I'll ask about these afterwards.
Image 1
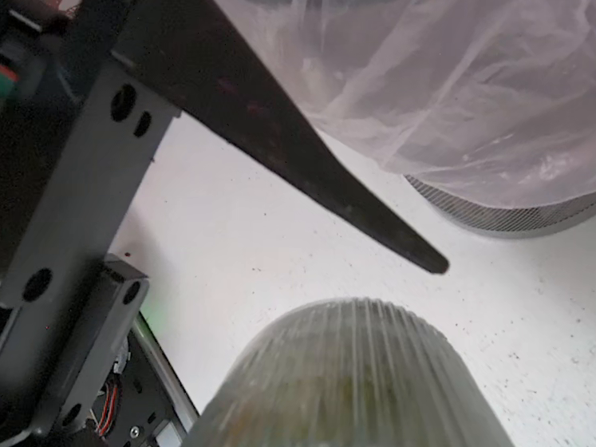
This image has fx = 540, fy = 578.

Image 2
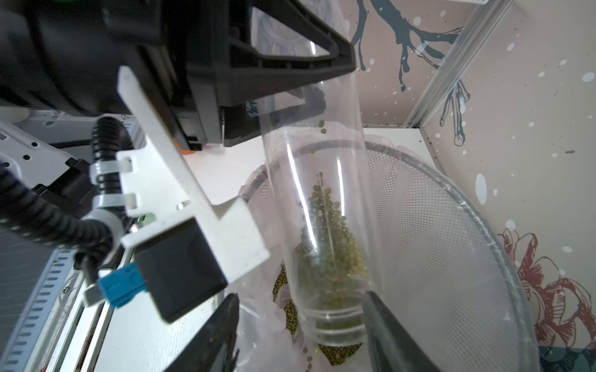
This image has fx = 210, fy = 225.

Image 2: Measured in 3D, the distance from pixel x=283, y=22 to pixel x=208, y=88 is 2.4 inches.
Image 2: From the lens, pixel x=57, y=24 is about 3.0 inches away.
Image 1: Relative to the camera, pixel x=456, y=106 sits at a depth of 7.8 inches.
